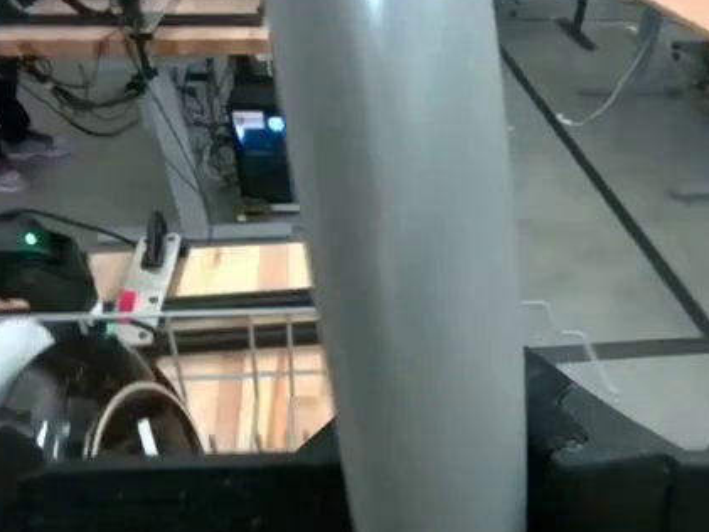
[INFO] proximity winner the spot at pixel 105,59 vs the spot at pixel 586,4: the spot at pixel 105,59
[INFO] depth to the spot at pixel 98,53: 1.65 meters
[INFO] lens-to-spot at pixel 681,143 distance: 2.72 meters
